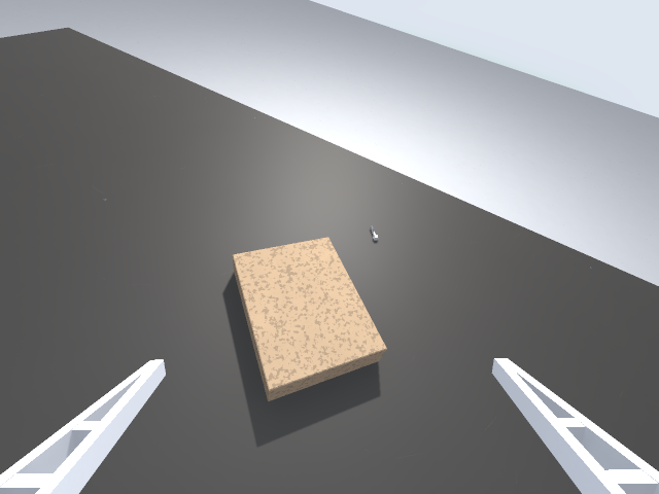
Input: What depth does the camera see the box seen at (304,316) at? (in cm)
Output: It's 30.0 centimetres away.
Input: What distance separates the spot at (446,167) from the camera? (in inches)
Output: 79.6 inches or so.
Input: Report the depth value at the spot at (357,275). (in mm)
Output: Close to 383 millimetres.
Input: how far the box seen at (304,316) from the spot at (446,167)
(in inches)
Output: About 77.6 inches, straight-line.
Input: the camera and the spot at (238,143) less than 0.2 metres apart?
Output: No
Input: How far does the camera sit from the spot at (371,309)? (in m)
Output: About 0.354 metres from the camera.
